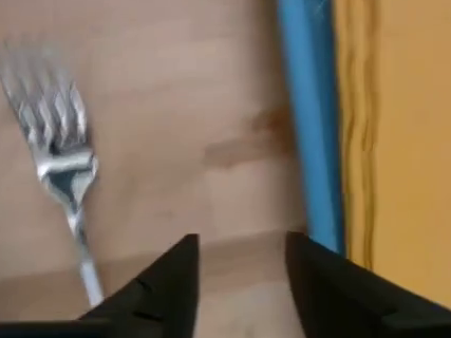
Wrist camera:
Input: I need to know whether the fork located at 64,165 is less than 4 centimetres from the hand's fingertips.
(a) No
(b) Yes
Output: (a) No
